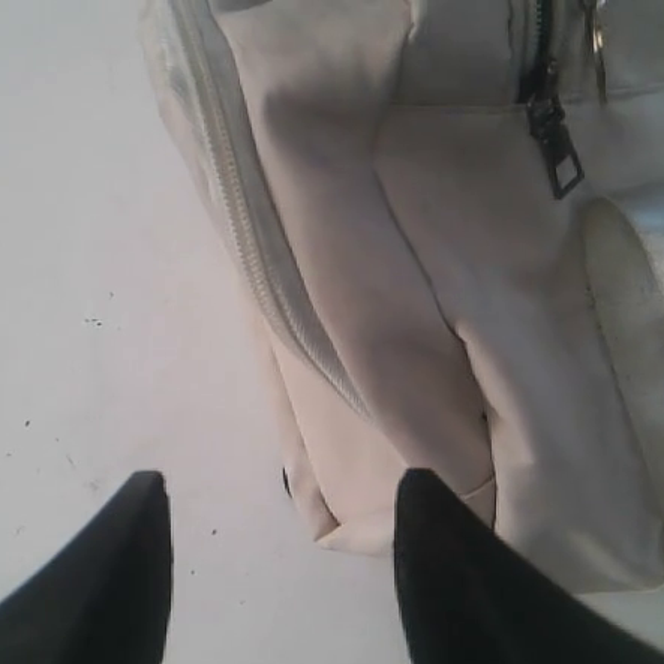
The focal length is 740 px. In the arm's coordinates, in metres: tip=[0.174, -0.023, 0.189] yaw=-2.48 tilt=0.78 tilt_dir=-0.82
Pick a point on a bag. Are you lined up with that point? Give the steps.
Bag: at (610, 400)
Where the gripper would land if lowered straight down: (319, 603)
Offset right in the picture: about 0.087 m
Offset up in the picture: about 0.047 m
Picture right, in the arm's axes = (cos(yaw), sin(yaw)) = (cos(-2.48), sin(-2.48)) = (-0.789, -0.614)
Picture up, in the arm's axes = (-sin(yaw), cos(yaw)) = (0.614, -0.789)
Move = offset right * picture right + offset up * picture up = 0.087 * (-0.789, -0.614) + 0.047 * (0.614, -0.789) = (-0.040, -0.091) m
Goal = tip + move = (0.174, -0.023) + (-0.040, -0.091) = (0.134, -0.114) m
Length of the move = sqrt((-0.040)^2 + (-0.091)^2) = 0.099 m
Lined up (within 0.02 m)? 0.099 >= 0.02, so no
